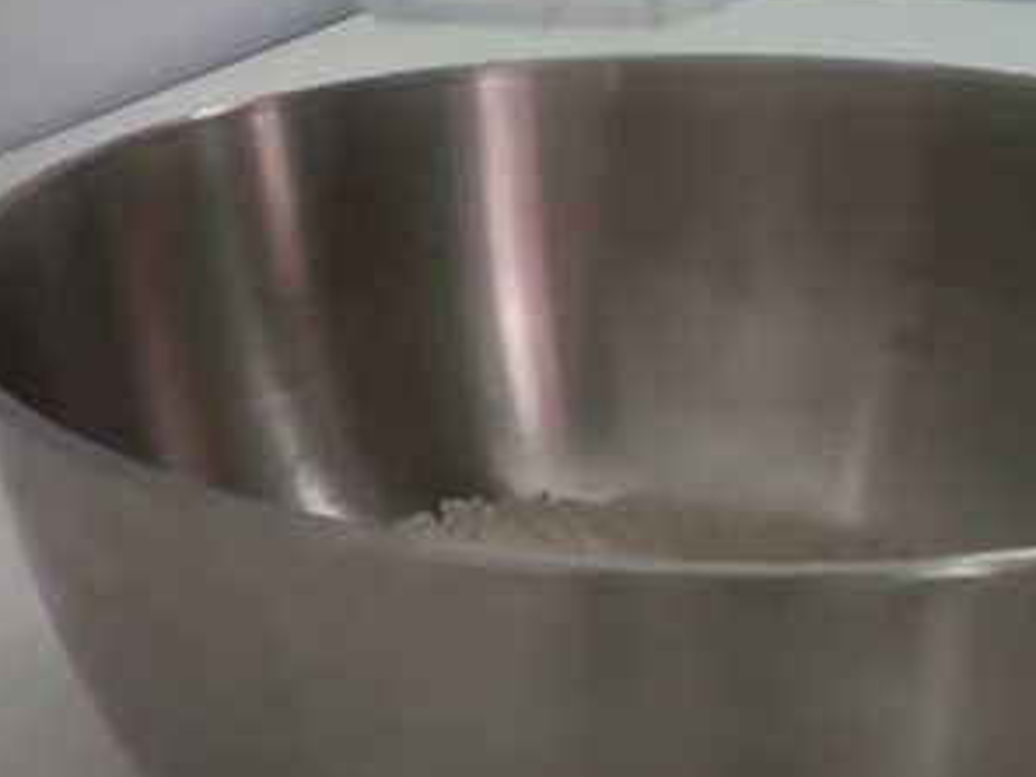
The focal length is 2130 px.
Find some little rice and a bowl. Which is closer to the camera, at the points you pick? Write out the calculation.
Little rice: pixel (652, 526), depth ≈ 41.0 cm
Bowl: pixel (652, 656), depth ≈ 22.1 cm
Comparison: 22.1 < 41.0
Closer: bowl
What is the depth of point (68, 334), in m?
0.350
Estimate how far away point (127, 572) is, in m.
0.252
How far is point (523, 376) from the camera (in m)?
0.419
